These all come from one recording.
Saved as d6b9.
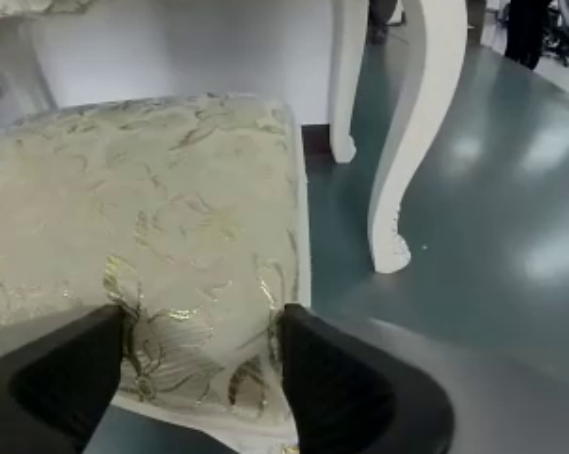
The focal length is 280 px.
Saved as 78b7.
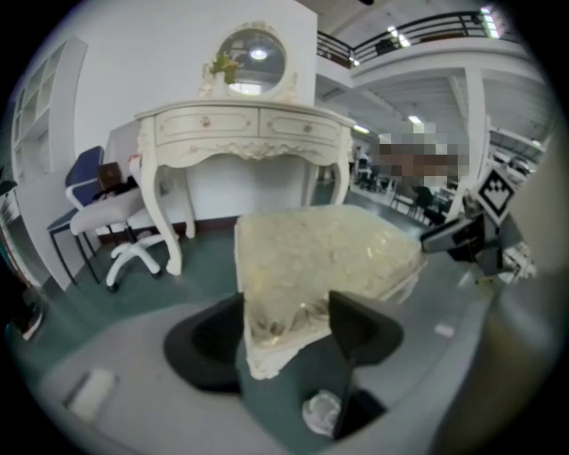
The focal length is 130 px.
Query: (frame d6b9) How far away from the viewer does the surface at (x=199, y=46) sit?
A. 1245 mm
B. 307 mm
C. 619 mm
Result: C
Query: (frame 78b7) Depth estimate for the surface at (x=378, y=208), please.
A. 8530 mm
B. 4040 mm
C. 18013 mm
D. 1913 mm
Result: D
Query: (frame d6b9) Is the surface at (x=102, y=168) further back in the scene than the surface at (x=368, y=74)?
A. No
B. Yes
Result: A
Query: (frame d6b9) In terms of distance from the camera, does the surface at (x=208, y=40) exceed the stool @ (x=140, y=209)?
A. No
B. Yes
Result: B
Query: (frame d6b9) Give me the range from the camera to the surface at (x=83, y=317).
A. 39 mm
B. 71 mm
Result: B
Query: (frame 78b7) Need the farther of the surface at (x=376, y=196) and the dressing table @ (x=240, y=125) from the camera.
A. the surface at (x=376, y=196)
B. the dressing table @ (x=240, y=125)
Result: A
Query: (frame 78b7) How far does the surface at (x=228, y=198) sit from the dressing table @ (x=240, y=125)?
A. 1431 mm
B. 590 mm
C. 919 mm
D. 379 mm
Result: B
